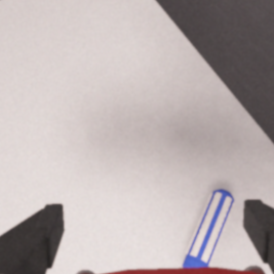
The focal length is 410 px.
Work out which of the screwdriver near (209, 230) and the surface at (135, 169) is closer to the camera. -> The nearer one is the screwdriver near (209, 230).
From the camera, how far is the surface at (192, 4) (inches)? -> 15.2 in.
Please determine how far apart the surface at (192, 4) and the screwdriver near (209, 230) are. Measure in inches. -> Looks like 8.8 in.
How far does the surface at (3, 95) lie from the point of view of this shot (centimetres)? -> The depth is 36.2 cm.
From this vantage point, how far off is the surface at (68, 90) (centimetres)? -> That's 35.5 cm.
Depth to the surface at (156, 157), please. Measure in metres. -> Roughly 0.311 m.
